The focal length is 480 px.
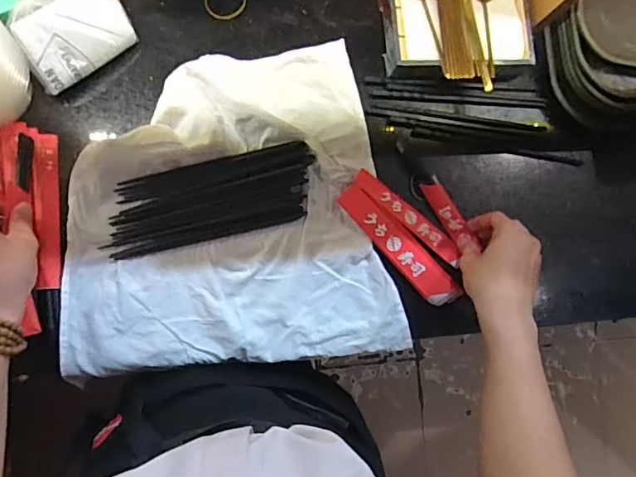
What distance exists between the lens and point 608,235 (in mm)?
645

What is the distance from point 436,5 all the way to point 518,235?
29.6 cm

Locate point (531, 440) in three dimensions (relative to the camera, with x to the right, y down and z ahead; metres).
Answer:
(0.181, 0.173, 0.406)

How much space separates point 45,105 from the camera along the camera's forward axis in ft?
1.72

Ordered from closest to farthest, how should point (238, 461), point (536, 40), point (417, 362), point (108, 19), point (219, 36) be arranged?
1. point (238, 461)
2. point (108, 19)
3. point (219, 36)
4. point (536, 40)
5. point (417, 362)

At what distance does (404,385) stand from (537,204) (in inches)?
36.50

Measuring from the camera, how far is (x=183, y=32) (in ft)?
1.89

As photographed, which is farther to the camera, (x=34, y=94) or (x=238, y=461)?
(x=34, y=94)

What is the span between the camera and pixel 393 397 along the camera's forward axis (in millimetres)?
1416

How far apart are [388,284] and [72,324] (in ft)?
1.16

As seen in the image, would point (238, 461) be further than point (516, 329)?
No

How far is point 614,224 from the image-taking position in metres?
0.65

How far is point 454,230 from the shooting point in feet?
1.96

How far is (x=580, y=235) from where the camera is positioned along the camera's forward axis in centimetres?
64.0

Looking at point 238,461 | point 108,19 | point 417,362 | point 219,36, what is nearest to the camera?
point 238,461

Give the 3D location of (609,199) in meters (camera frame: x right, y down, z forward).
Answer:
(0.382, -0.050, 0.650)

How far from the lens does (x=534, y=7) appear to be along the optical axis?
0.63 m

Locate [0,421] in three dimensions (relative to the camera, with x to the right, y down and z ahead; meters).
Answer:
(-0.261, 0.151, 0.379)

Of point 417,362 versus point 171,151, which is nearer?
point 171,151

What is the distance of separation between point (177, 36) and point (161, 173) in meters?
0.17

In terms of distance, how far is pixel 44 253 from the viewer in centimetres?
50.7

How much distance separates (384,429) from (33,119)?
4.061 ft

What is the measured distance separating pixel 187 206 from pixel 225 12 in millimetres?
238
